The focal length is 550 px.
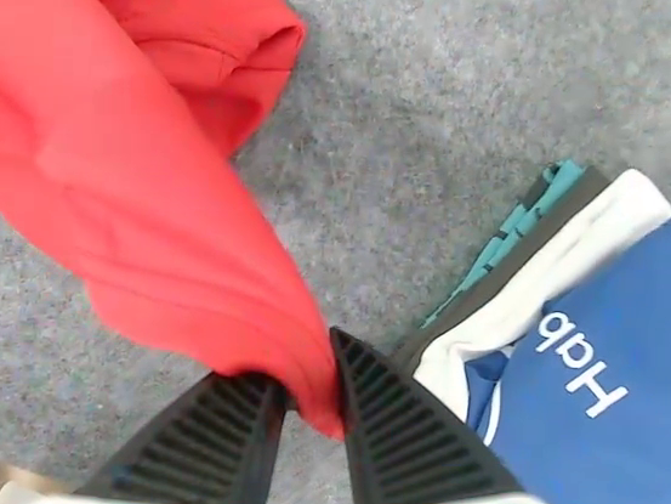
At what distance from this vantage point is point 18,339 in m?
0.257

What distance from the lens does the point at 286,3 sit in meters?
0.249

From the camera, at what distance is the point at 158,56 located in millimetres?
218

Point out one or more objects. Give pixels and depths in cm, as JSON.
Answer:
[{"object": "blue shirt", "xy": [637, 420], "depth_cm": 23.2}]

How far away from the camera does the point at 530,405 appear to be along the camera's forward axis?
23.5cm

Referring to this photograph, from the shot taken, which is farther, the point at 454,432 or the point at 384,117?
the point at 384,117

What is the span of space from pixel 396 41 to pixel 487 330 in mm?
144

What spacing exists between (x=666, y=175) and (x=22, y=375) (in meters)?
0.350

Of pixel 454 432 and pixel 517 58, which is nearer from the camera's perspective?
pixel 454 432

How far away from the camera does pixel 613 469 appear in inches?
9.12

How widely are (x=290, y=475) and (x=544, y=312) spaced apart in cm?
15.9

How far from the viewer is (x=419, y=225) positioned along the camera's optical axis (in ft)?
0.923

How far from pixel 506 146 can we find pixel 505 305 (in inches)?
3.32

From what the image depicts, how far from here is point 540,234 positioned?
0.269 meters

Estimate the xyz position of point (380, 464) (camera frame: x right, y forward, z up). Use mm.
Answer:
(7, 90, -35)

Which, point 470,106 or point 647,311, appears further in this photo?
point 470,106

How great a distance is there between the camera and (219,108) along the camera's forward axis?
0.229 meters

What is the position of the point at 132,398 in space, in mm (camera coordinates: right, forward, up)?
(-99, 272, -72)
